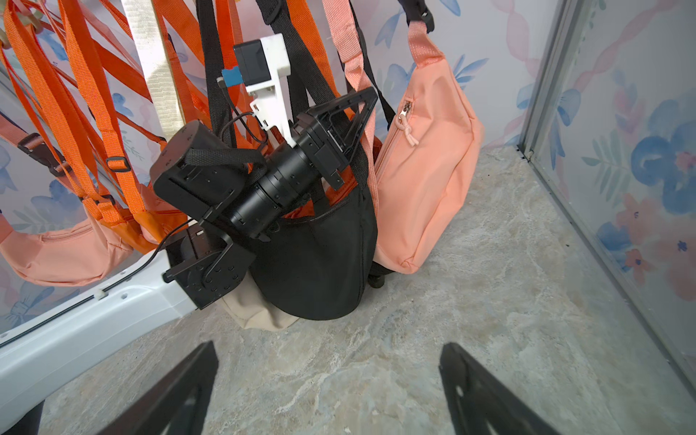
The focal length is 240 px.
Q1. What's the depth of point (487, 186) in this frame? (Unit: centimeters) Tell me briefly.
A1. Roughly 52.3 cm.

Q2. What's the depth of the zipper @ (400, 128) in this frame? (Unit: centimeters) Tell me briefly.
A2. Roughly 34.2 cm.

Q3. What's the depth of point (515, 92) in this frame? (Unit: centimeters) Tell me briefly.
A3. Roughly 53.1 cm.

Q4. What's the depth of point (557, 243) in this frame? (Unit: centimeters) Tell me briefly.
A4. Roughly 40.9 cm.

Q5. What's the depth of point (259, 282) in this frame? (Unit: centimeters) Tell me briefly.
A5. Roughly 40.6 cm.

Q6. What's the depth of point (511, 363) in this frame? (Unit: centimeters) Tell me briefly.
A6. Roughly 32.6 cm.

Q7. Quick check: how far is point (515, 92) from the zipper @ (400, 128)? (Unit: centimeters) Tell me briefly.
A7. About 38.5 cm.

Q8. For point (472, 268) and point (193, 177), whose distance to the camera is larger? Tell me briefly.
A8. Point (472, 268) is the farther one.

